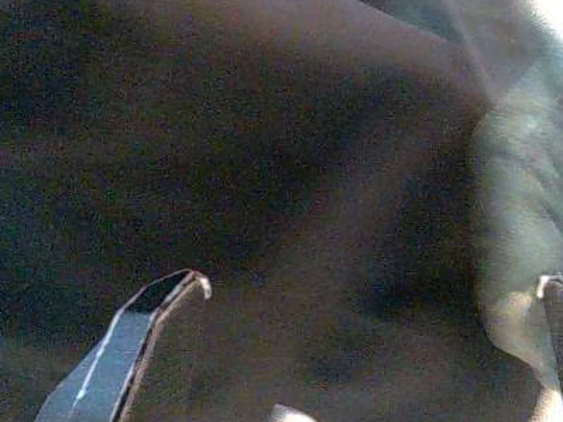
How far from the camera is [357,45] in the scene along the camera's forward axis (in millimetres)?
112

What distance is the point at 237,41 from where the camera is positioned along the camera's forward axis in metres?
0.106

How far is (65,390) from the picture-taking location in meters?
0.070

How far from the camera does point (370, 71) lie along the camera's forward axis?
0.114 meters

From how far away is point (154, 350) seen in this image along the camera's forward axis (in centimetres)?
7.8

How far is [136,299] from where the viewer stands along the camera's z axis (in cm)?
8.9

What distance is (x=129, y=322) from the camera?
82 millimetres

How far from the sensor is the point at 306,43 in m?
0.108

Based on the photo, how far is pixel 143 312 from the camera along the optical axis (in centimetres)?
8.4
